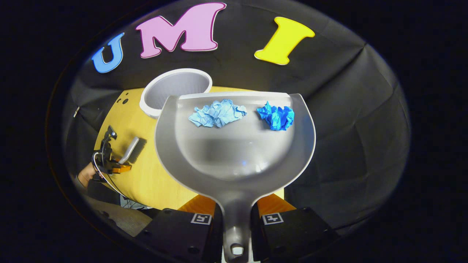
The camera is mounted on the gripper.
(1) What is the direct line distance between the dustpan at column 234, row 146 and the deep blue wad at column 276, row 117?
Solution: ~71 mm.
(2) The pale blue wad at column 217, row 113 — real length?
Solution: ~78 mm.
